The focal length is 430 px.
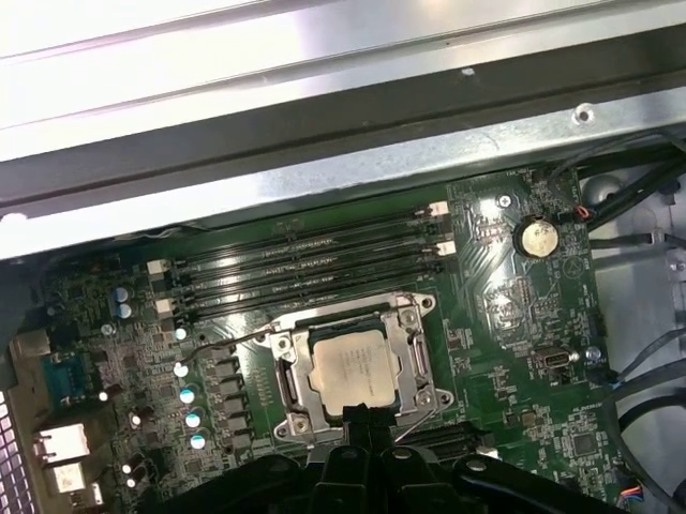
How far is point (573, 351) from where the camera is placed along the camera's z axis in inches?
9.13

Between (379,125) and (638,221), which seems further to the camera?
(638,221)

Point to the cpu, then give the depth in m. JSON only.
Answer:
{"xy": [353, 371], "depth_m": 0.233}

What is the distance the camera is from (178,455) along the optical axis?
24.3 centimetres

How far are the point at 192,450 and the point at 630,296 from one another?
0.909 feet

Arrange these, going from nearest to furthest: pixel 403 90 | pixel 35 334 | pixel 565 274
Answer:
pixel 403 90 → pixel 35 334 → pixel 565 274

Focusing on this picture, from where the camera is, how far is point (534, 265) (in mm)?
239

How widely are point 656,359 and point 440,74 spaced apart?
0.865 ft

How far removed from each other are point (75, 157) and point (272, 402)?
0.188 m

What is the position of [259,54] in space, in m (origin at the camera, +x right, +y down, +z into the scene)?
(-0.050, -0.126, 0.254)

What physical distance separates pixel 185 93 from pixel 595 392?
0.301m

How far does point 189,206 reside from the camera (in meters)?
0.086

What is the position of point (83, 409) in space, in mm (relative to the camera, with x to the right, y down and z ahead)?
(-140, 80, 226)

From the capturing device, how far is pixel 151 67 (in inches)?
9.93

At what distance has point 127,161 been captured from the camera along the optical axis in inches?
3.29

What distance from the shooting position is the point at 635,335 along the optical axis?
25.7 cm

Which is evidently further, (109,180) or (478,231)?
(478,231)

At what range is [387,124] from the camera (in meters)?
0.085
